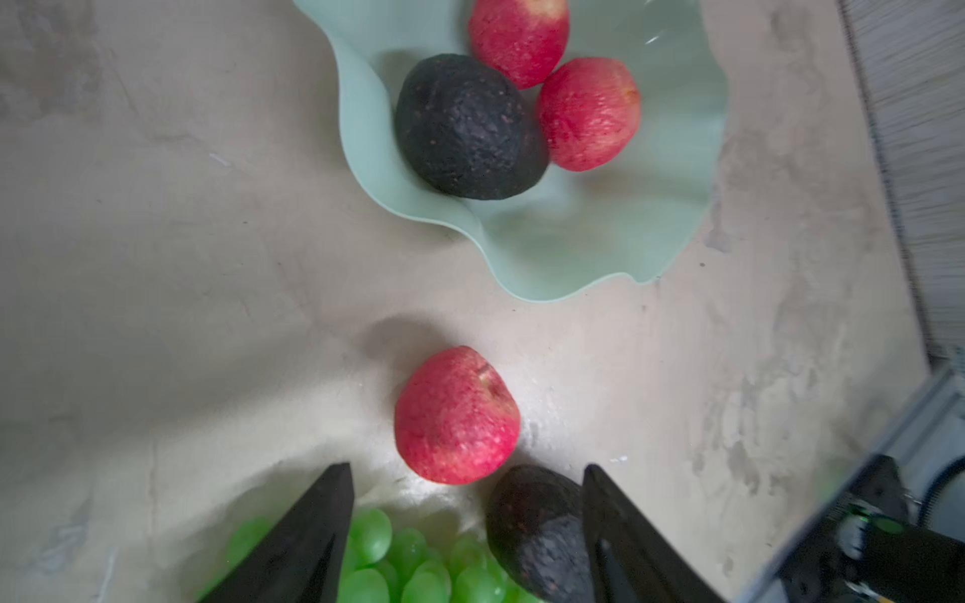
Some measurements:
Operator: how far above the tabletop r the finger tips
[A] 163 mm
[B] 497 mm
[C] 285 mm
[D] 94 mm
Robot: [D]
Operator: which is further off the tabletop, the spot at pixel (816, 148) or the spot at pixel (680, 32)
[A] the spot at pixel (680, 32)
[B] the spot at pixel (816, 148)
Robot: [A]
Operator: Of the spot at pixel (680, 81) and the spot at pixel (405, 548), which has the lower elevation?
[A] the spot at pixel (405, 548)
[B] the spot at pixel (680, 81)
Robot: [A]
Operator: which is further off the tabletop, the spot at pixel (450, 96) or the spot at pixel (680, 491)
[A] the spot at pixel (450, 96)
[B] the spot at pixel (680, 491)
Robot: [A]
